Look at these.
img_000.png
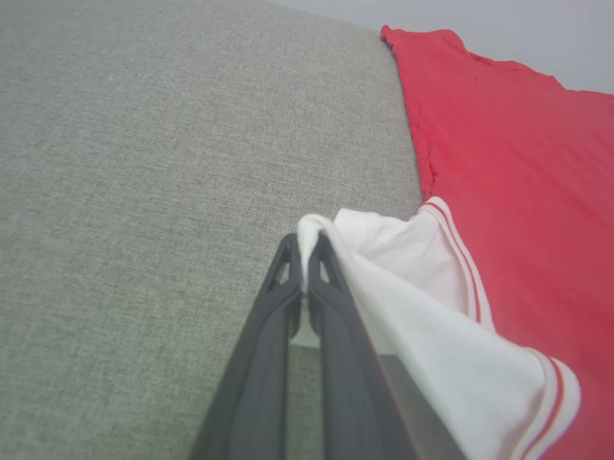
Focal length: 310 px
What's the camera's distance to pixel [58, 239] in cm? 14.1
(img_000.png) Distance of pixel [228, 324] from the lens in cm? 13.6
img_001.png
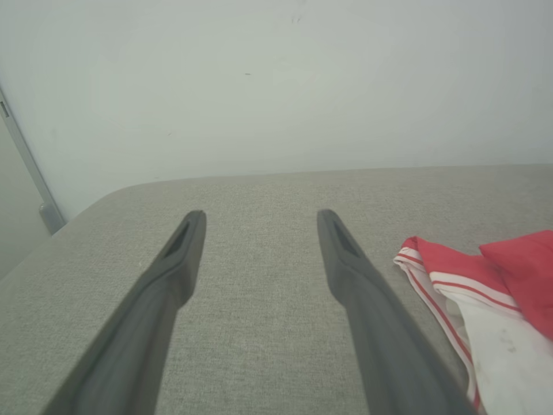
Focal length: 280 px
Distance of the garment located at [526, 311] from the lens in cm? 20.0
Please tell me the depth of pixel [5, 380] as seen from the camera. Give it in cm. 21.9
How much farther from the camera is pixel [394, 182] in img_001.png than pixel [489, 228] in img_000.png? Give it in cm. 25.1
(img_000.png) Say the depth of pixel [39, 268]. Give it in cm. 13.4
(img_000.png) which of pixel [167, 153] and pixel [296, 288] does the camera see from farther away pixel [167, 153]
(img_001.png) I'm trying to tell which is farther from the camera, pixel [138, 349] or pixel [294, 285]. pixel [294, 285]
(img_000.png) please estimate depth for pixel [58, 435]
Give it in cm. 11.0
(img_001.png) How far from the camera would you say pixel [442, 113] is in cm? 60.3
